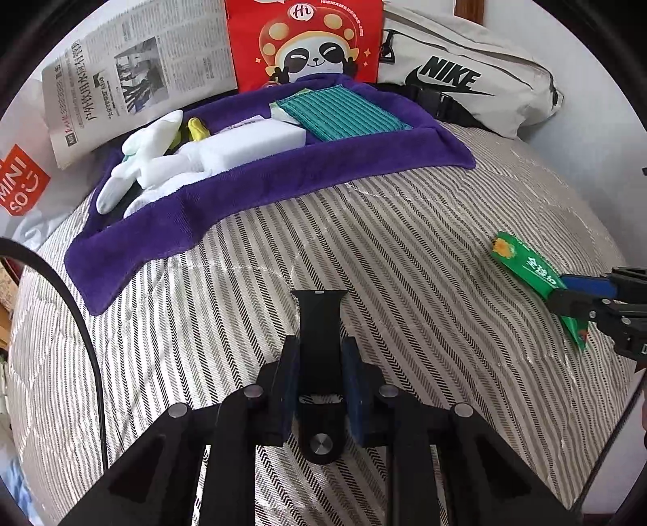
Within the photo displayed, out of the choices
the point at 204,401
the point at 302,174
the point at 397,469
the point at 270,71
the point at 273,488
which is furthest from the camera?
the point at 270,71

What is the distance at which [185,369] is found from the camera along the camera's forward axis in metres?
0.119

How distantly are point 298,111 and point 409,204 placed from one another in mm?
146

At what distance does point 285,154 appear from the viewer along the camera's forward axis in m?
0.156

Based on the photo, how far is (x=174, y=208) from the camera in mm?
140

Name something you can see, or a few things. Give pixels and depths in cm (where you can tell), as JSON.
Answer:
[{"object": "white soft toy", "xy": [141, 161], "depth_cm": 14.9}, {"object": "purple plush fabric tray", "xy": [251, 194], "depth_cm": 16.6}, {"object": "white foam block", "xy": [246, 147], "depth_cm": 16.0}, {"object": "teal ribbed cloth", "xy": [344, 115], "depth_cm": 20.8}, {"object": "red panda-print bag", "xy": [307, 41]}, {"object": "flat black rubber watch strap", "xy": [321, 319], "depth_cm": 13.3}]

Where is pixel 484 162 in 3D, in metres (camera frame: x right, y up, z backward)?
(0.197, 0.142, -0.224)

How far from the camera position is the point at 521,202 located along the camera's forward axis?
0.189m

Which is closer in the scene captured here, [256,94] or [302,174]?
[302,174]

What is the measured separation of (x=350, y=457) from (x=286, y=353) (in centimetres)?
6.0

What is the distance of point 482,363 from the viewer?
0.116 m

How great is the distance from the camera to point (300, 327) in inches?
5.14

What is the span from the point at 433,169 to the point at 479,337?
0.164 meters

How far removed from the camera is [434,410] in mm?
71

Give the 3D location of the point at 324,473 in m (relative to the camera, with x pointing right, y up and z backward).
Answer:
(0.002, -0.091, -0.092)

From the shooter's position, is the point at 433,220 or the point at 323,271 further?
the point at 433,220

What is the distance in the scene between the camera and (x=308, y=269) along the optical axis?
0.151 meters

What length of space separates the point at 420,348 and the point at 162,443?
125mm
